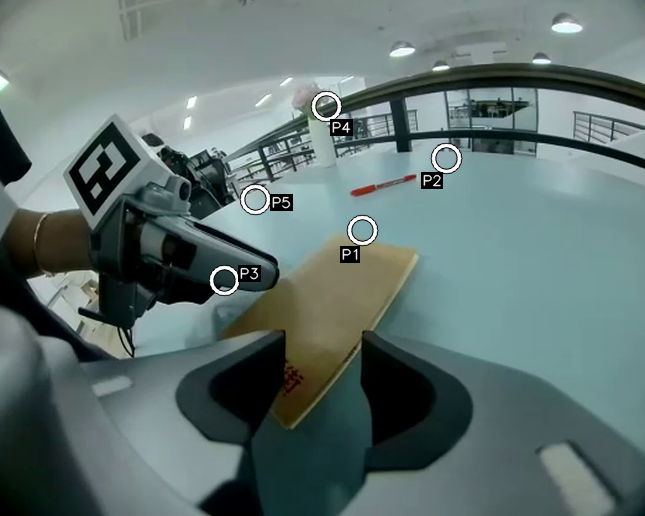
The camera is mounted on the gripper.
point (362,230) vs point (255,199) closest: point (362,230)
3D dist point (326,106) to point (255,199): 68 centimetres
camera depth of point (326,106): 80 centimetres
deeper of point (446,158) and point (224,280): point (446,158)
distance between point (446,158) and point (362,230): 41 centimetres
